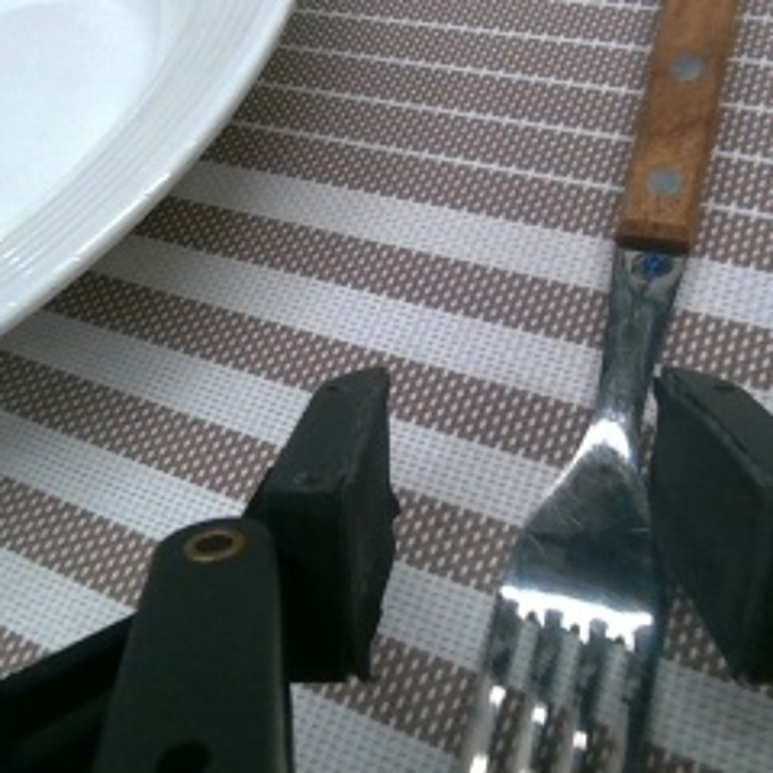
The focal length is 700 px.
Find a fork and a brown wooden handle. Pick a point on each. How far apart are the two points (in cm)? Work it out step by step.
Fork: pixel (571, 591), depth: about 8.8 cm
Brown wooden handle: pixel (694, 43), depth: about 13.4 cm
Difference in the image plane: about 9.7 cm
Depth difference = 13.4 - 8.8 = 4.6 cm
Straight-line distance = sqrt(difference in the image plane^2 + depth difference^2) = sqrt(9.7^2 + 4.6^2) = 10.7 cm
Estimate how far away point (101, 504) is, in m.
0.121
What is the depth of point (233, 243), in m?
0.142
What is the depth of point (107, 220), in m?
0.106
